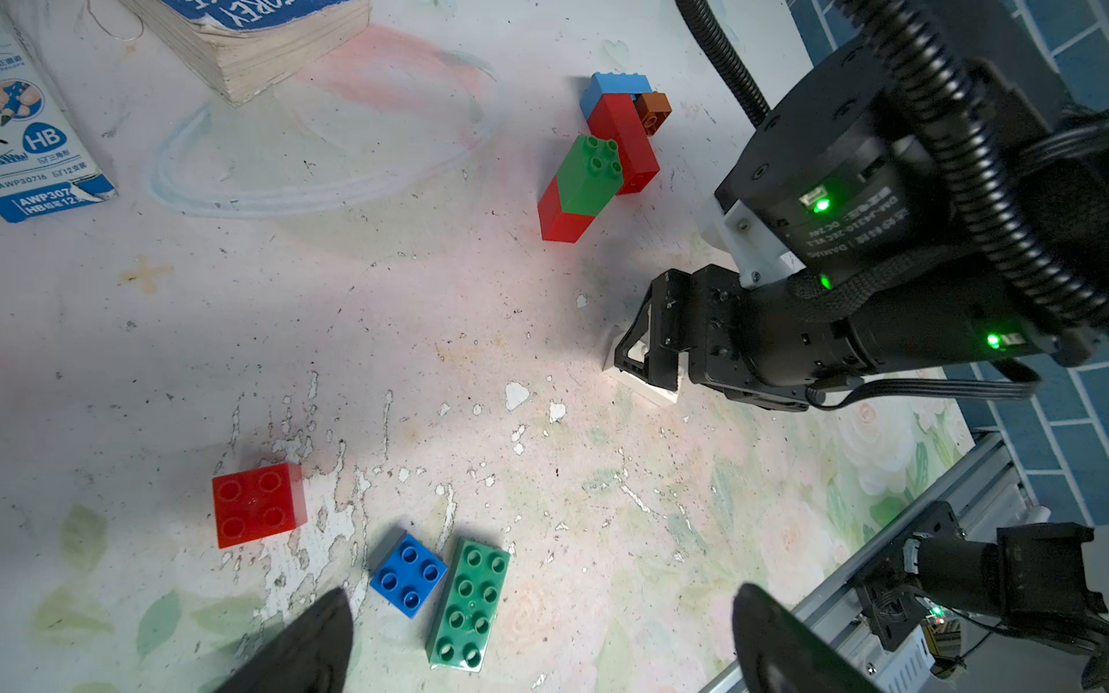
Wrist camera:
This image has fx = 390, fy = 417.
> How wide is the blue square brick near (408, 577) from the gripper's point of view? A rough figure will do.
3 cm
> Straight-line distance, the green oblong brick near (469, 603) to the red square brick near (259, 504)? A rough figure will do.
13 cm
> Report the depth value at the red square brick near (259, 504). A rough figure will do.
19 cm
